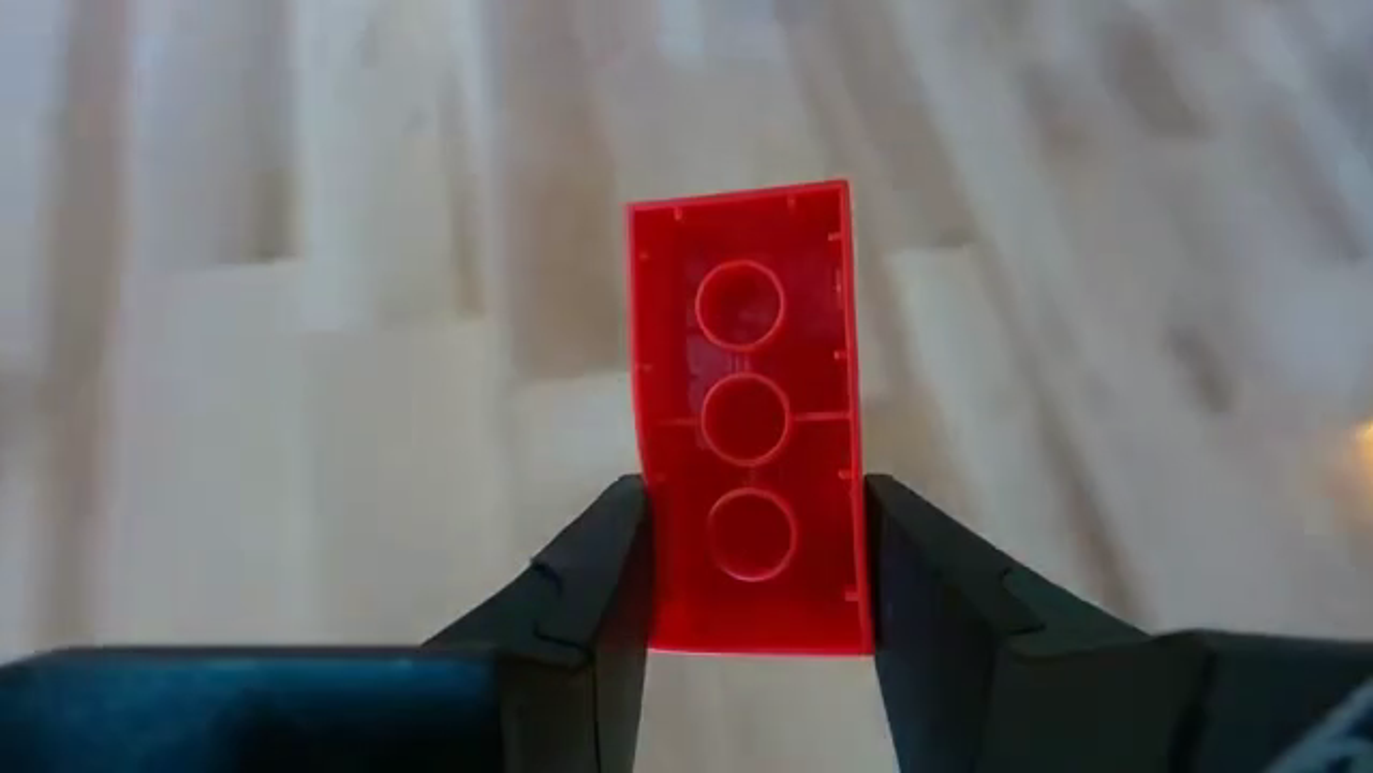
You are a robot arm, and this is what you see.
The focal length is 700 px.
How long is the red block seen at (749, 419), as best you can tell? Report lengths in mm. I'd put the red block seen at (749, 419) at 65 mm.
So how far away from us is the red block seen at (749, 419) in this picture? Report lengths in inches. About 3.9 in from the camera.
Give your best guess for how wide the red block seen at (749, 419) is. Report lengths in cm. The red block seen at (749, 419): about 3.1 cm.
